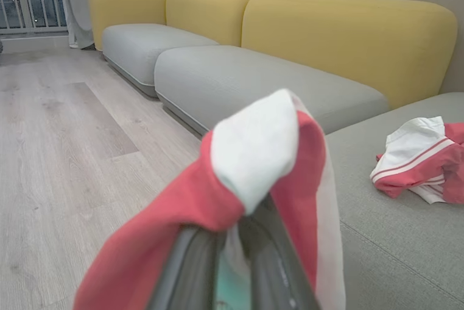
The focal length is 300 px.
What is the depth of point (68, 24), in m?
3.083
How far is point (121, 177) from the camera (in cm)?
113.1
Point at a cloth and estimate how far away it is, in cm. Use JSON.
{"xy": [425, 166], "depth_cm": 47.3}
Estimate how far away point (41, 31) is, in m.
3.108
